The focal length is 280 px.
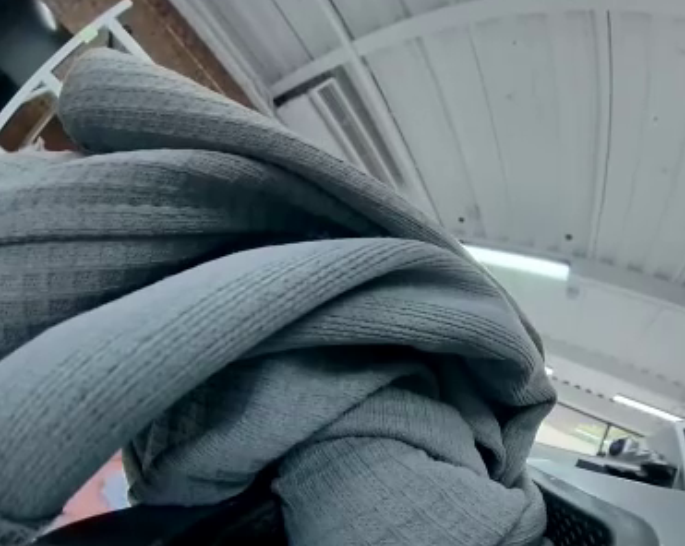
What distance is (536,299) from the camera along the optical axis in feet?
8.87

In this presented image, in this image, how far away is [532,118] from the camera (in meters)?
1.37

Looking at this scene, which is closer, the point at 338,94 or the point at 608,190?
the point at 608,190

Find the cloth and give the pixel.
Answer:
[366, 469]

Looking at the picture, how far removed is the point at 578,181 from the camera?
4.659 feet

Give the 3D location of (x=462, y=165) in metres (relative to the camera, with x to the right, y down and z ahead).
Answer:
(0.897, -0.881, 2.040)

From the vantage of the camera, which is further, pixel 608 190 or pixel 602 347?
pixel 602 347

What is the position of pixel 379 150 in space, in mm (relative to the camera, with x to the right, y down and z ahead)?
(279, -1040, 2317)

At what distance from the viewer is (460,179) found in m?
2.17

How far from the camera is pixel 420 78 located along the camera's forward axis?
1.68 meters

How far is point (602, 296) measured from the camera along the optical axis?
6.301ft

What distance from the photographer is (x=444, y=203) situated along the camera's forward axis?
2.54 metres

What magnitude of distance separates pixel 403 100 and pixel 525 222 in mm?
1357

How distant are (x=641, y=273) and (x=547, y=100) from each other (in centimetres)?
151.6

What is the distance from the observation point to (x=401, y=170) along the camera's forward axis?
2520 mm

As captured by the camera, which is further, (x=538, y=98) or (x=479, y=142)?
(x=479, y=142)

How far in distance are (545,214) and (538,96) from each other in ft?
3.09

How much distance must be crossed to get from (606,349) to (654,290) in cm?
169.0
